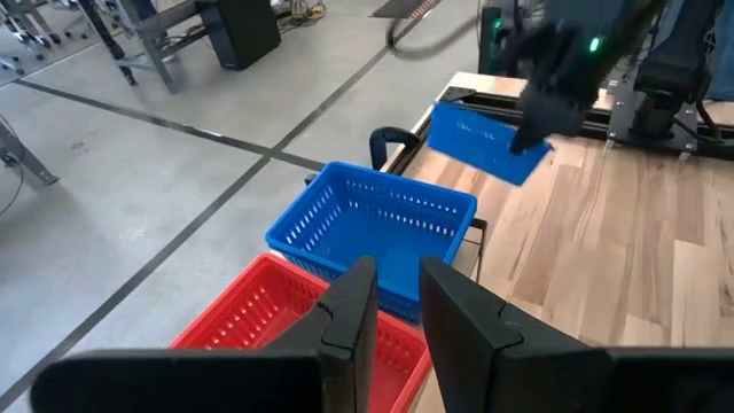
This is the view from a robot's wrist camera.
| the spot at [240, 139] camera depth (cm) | 241.2 |
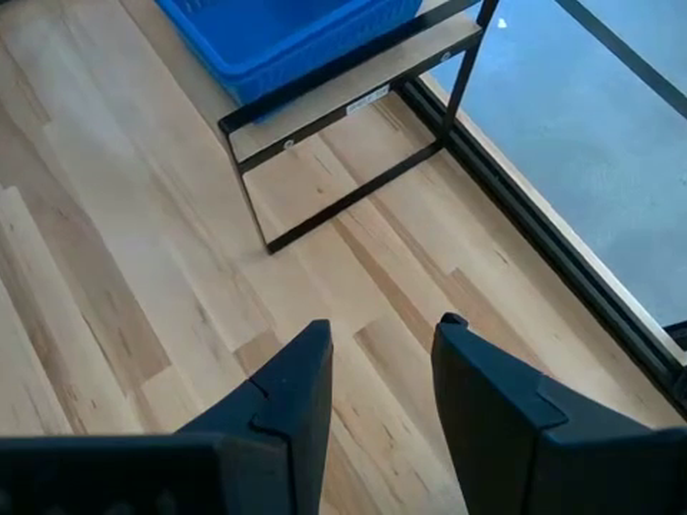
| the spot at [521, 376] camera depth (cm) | 7.5 |
